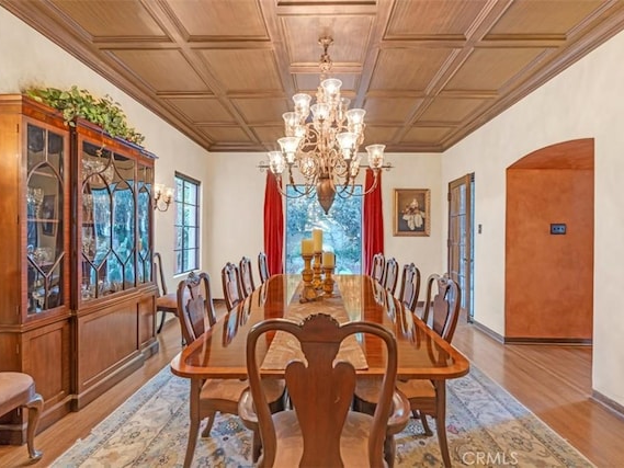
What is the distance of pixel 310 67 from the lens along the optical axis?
11.1 feet

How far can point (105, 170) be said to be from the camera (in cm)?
305

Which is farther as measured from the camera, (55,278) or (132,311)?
(132,311)

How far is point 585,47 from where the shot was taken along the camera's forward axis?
2936 millimetres

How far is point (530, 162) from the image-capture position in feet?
13.4

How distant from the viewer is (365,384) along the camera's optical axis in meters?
2.03

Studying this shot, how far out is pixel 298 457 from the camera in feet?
4.57

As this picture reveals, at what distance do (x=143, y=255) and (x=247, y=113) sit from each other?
7.04ft

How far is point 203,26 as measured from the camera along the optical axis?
277 centimetres

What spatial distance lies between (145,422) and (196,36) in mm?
2732

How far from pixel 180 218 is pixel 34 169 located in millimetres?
3296

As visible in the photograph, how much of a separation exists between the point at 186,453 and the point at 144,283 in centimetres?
207

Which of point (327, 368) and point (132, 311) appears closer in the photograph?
point (327, 368)

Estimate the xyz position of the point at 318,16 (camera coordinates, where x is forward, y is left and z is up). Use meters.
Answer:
(2.64, -0.05, 1.48)

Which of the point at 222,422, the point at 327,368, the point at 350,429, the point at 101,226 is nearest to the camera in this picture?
the point at 327,368

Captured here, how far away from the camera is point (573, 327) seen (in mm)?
4341

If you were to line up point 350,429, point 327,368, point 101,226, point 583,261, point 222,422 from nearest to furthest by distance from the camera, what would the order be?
point 327,368 < point 350,429 < point 222,422 < point 101,226 < point 583,261

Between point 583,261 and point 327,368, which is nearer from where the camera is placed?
point 327,368

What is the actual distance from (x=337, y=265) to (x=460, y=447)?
4.59m

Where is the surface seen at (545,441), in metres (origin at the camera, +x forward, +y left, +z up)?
(2.30, -1.40, -1.24)

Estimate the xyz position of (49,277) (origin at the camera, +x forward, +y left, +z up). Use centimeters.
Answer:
(250, 168, -28)

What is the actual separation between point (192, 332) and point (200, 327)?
19 cm

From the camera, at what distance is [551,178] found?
4356mm
